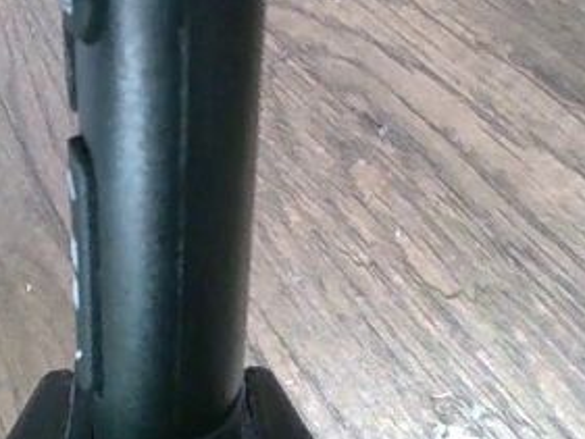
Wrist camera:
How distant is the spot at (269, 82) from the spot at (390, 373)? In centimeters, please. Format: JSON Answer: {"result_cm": 9.5}
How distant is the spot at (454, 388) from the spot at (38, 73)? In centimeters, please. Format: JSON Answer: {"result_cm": 21.4}
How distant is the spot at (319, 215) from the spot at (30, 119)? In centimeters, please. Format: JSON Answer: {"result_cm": 15.4}
